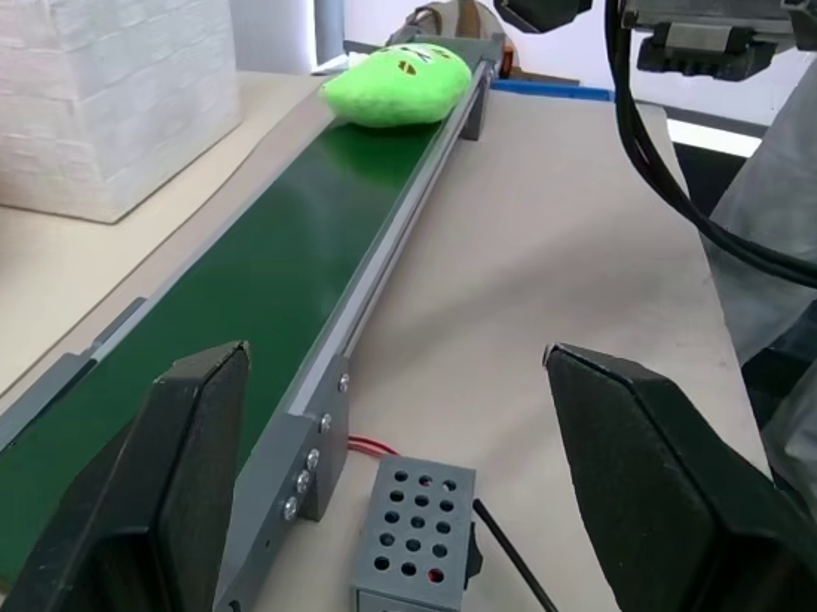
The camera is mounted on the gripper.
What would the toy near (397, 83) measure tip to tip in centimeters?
It comes to about 11.6 centimeters.
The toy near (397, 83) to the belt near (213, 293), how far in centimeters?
The distance is about 22.5 centimeters.
